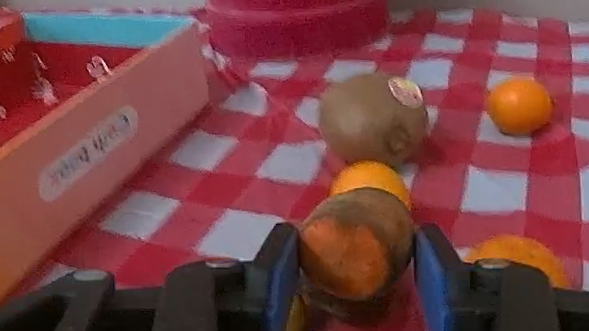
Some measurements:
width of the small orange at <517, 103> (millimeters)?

34 mm

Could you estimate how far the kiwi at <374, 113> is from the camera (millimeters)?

It's roughly 295 mm from the lens.

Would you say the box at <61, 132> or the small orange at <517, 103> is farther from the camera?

It's the small orange.

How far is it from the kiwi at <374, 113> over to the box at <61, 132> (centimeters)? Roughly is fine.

I get 15 cm.

